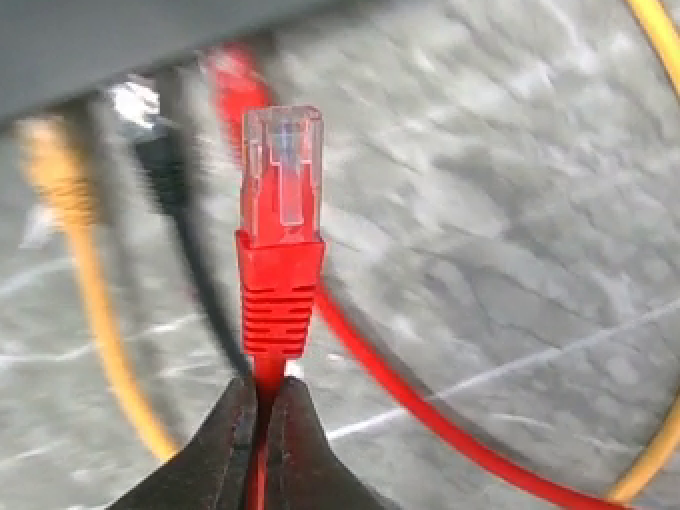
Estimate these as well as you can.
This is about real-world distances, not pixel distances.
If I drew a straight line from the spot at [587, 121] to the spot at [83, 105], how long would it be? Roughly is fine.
142 millimeters.
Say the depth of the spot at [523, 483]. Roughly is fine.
234 millimeters.
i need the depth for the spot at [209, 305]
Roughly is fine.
235 millimeters.
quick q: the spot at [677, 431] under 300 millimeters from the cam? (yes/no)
Yes.
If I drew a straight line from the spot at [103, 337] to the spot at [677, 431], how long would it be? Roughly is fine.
169 millimeters.
